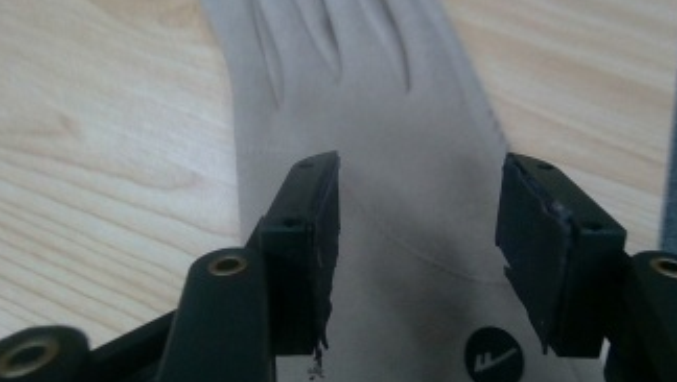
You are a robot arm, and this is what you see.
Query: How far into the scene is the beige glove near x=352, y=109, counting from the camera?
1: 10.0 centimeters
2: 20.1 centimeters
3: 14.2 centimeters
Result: 3: 14.2 centimeters
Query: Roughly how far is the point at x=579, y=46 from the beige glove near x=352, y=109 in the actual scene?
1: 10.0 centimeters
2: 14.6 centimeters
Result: 1: 10.0 centimeters
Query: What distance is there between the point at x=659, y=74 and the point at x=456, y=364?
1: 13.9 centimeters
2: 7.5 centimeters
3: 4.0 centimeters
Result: 1: 13.9 centimeters
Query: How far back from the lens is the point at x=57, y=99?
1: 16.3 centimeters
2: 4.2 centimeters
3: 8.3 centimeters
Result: 1: 16.3 centimeters
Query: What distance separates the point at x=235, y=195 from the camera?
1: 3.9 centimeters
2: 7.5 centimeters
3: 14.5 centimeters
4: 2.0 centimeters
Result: 3: 14.5 centimeters
